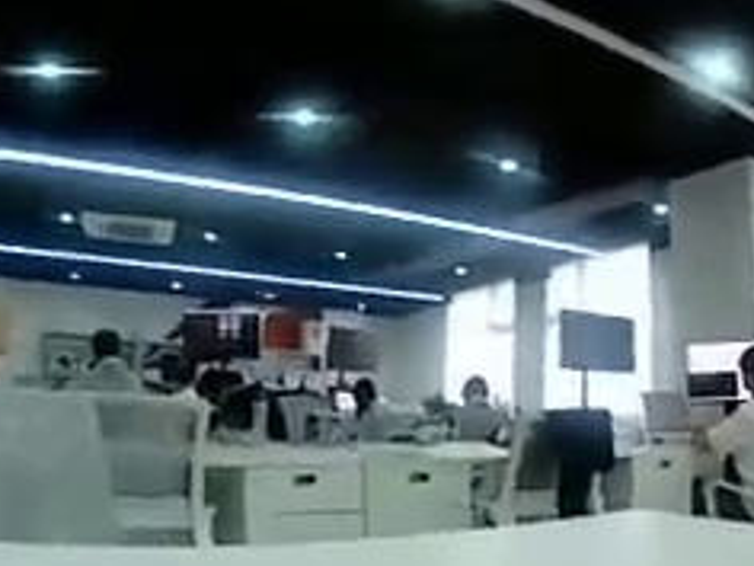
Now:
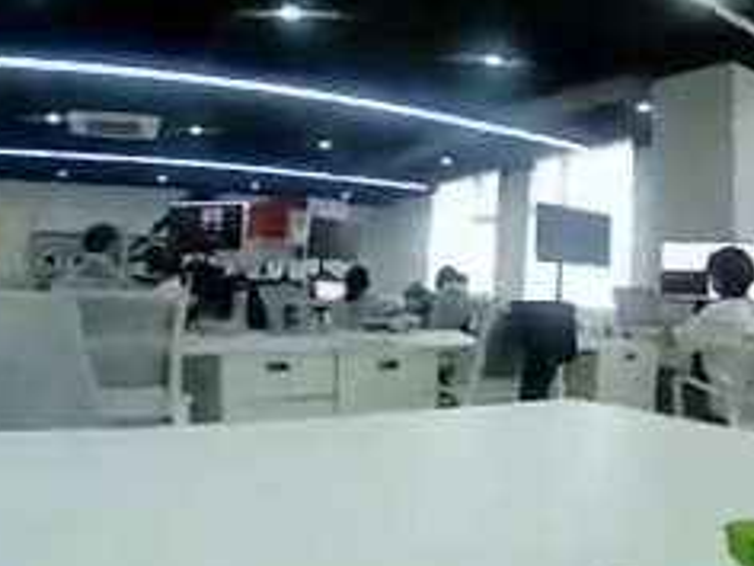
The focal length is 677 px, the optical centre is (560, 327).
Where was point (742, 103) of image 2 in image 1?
out of view
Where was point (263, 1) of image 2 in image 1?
[279, 104]
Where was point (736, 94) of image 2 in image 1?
[752, 189]
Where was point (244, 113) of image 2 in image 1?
[259, 219]
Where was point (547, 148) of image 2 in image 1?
[564, 255]
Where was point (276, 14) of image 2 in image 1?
[291, 118]
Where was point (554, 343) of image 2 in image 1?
[590, 450]
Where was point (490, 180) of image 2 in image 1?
[506, 290]
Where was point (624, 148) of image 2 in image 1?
[641, 252]
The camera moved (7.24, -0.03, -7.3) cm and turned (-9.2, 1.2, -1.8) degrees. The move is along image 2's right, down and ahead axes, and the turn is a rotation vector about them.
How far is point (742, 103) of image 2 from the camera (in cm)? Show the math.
Same point in image 1: out of view, so can't triangulate
Depth ≈ 447.5 cm
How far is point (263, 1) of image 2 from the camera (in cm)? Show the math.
Same point in image 1: (279, 104)
Lens distortion: too large to triangulate
Depth ≈ 387.0 cm
